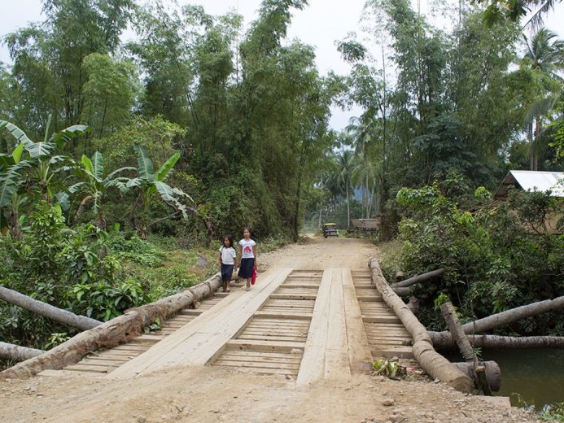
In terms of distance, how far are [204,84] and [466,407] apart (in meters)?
12.6

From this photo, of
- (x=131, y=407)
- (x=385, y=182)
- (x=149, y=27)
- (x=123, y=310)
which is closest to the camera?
(x=131, y=407)

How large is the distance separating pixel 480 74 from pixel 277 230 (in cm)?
903

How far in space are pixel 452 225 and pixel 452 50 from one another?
10.2 meters

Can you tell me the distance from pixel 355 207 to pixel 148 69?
133 ft

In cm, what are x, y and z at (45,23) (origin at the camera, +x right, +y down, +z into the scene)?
(-701, -555, 1240)

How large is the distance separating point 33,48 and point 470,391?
14.0 metres

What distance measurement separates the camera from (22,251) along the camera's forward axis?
634cm

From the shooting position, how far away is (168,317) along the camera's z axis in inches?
215

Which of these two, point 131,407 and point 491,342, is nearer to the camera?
point 131,407

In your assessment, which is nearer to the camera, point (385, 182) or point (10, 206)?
point (10, 206)

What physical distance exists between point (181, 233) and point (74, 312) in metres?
6.48

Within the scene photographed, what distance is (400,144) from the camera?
1764cm

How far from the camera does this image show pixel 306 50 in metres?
14.5

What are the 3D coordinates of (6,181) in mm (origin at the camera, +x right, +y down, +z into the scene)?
(-5014, -542, 7619)

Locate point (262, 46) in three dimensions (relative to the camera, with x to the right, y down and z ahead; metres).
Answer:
(-0.66, -5.58, 14.37)

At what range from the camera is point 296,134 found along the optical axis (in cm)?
1702

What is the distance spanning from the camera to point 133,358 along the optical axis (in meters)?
3.92

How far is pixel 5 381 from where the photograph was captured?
11.0 ft

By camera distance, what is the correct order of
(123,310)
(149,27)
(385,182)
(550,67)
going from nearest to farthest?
(123,310) → (149,27) → (385,182) → (550,67)

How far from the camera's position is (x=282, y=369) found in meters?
3.67

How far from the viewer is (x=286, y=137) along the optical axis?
53.1 ft

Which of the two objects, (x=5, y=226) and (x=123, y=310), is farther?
(x=5, y=226)
